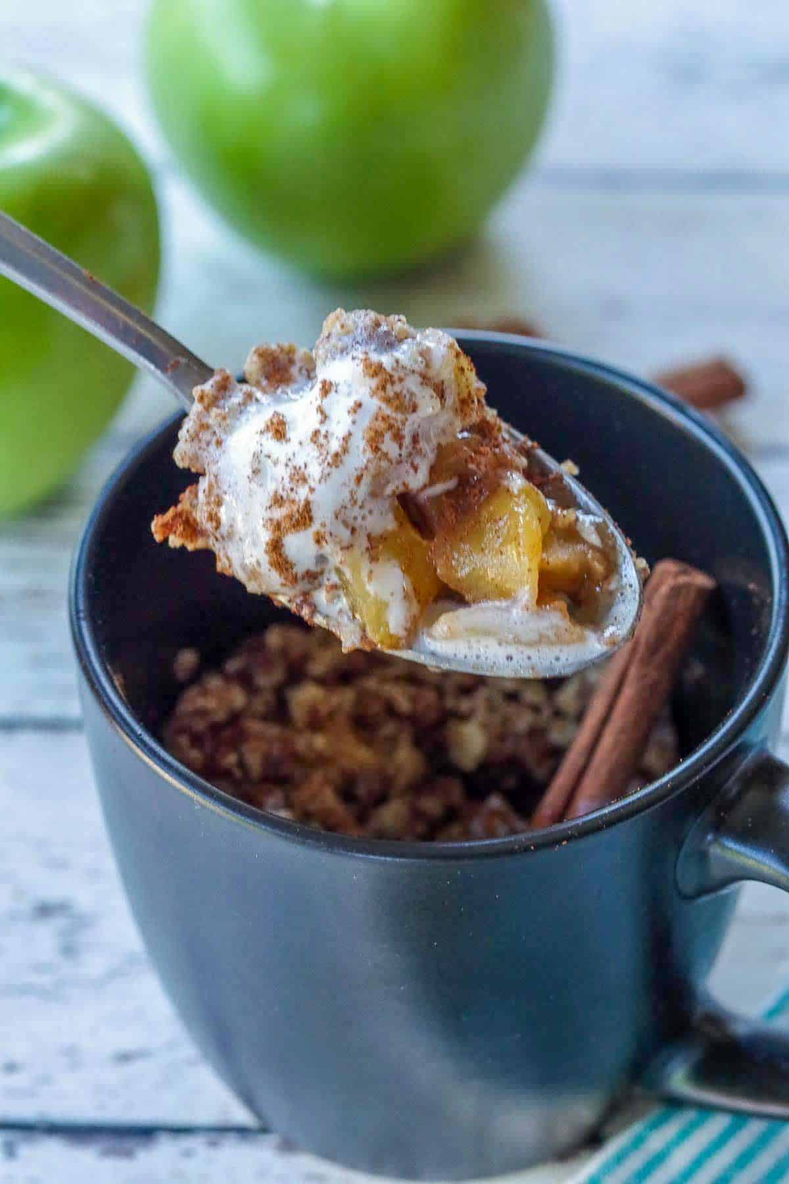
**Question:** For this photo, is the cinnamon stick at (628, 696) or the whipped cream closer to the camera?
**Answer:** whipped cream

**Question:** Quick one: is the whipped cream under 80 mm wide? Yes or no?
**Answer:** yes

**Question:** Estimate the true distance between the whipped cream at (324, 457) and the dessert in mug at (383, 737). Give it in millimeters. Number only.
**Answer:** 66

